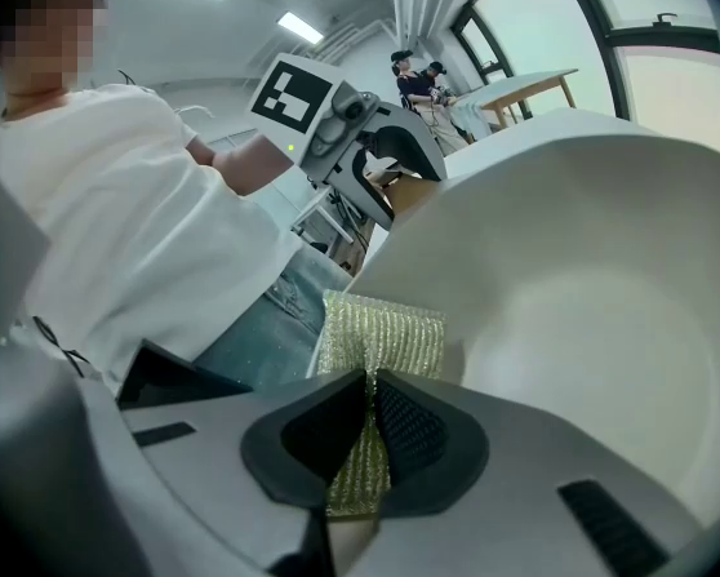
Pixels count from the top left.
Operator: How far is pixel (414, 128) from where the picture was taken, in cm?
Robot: 15.1 centimetres
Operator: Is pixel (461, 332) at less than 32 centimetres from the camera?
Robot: yes
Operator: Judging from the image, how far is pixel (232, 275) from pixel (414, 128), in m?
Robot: 0.231 metres
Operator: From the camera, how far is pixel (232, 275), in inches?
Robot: 6.9 inches
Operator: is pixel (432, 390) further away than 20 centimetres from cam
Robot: no
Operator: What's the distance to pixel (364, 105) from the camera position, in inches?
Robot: 5.6 inches
